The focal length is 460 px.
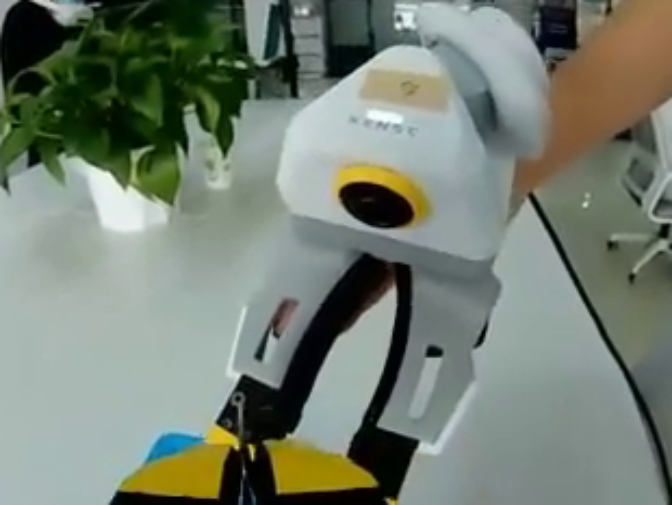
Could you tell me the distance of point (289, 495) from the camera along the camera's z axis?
0.08 m

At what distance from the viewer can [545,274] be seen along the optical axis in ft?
1.67

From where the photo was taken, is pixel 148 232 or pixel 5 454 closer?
pixel 5 454

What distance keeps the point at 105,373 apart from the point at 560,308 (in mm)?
456

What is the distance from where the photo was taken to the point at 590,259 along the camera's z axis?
2.10 metres

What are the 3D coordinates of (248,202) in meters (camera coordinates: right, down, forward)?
(-0.140, -0.080, 0.723)

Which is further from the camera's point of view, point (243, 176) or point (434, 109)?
point (243, 176)

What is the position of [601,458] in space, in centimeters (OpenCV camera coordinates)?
(20.7, 15.0, 27.6)

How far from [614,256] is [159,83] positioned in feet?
7.72

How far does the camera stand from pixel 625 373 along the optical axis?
35.2cm

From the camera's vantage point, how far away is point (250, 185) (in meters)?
0.80

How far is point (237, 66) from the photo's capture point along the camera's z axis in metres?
0.58

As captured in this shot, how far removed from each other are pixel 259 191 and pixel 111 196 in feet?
0.84

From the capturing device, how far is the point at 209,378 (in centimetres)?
36.6

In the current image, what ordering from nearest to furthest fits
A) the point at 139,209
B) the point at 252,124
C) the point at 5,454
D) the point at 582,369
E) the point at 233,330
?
the point at 5,454, the point at 582,369, the point at 233,330, the point at 139,209, the point at 252,124

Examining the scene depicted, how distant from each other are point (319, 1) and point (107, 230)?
18.833 ft

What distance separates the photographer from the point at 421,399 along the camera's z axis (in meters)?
0.15
